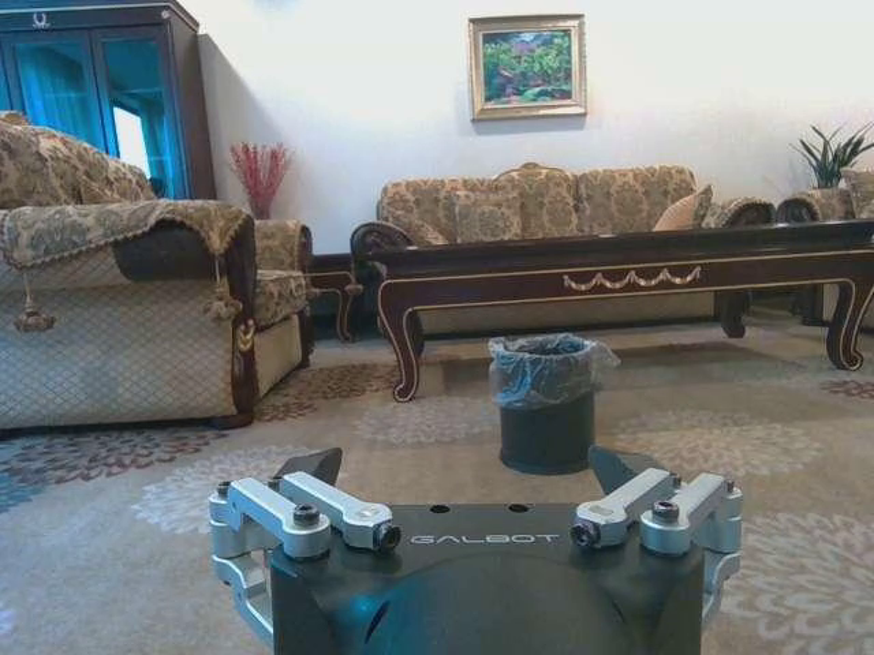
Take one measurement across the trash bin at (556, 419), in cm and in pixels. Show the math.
True size ≈ 33.6 cm
Edges: (553, 335), (558, 472)
Size in the image = √((558 - 553)² + (472 - 335)²) = 137 px
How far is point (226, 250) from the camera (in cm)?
156.3
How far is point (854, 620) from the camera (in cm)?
67.9
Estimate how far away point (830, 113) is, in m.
3.727
